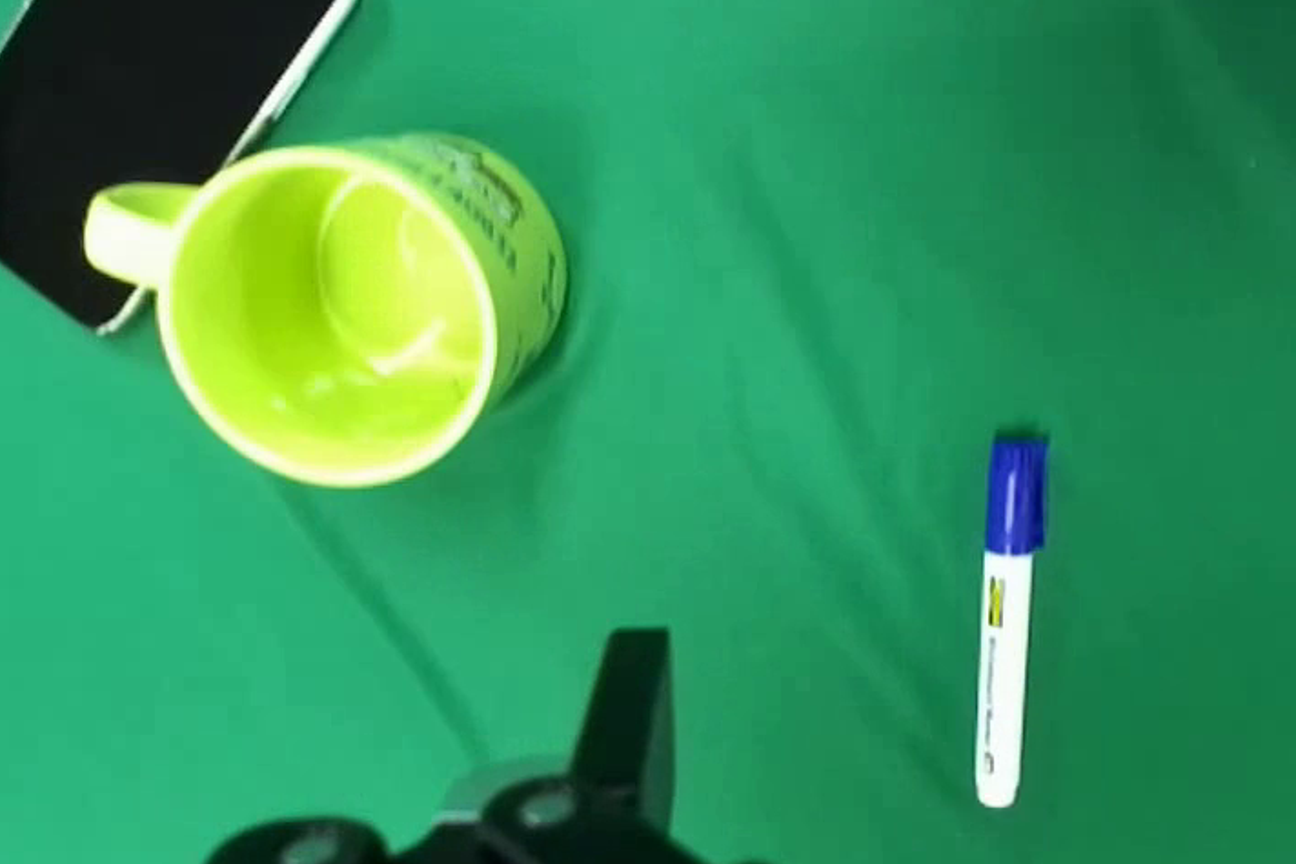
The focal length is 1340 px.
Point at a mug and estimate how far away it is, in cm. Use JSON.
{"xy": [344, 319], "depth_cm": 42.5}
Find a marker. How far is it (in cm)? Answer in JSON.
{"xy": [1005, 646], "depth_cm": 44.9}
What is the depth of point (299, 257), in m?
0.41
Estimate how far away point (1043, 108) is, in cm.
40.2
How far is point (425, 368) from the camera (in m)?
0.43
